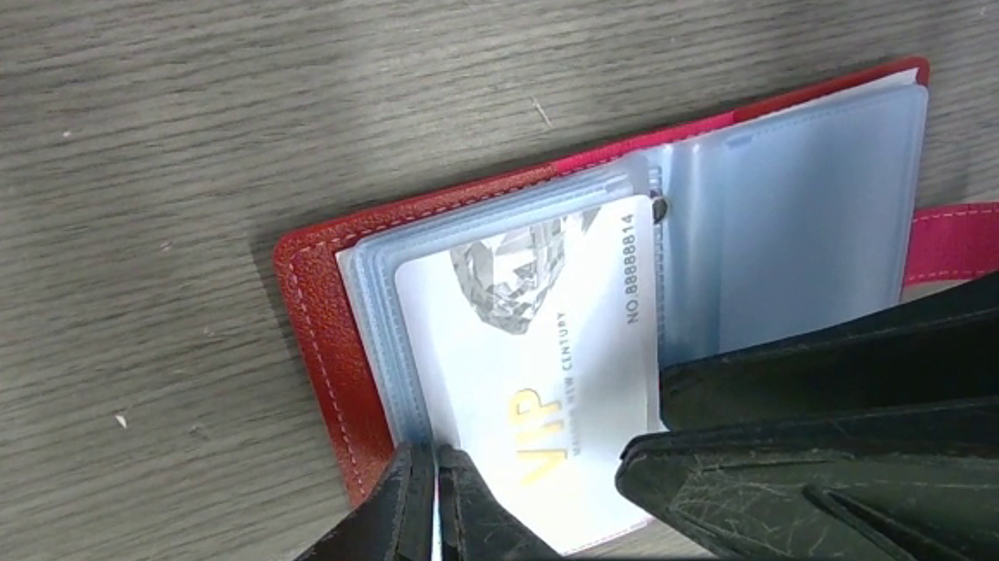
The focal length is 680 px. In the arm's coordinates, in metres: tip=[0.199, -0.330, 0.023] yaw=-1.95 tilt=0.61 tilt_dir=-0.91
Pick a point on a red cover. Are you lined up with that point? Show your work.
Red cover: pixel (942, 254)
Going straight down, the gripper lands at: (420, 444)
Offset right in the picture ~ 0.142 m
Offset up in the picture ~ 0.038 m
Picture right, in the arm's axes = (cos(yaw), sin(yaw)) = (cos(-1.95), sin(-1.95)) = (-0.370, -0.929)
Picture up, in the arm's axes = (-sin(yaw), cos(yaw)) = (0.929, -0.370)
Move = offset right * picture right + offset up * picture up = 0.142 * (-0.370, -0.929) + 0.038 * (0.929, -0.370) = (-0.017, -0.146) m
Target = tip + move = (0.199, -0.330) + (-0.017, -0.146) = (0.182, -0.476) m
Distance to move = sqrt((-0.017)**2 + (-0.146)**2) = 0.147 m
Lined up (within 0.02 m)? 0.147 >= 0.02, so no
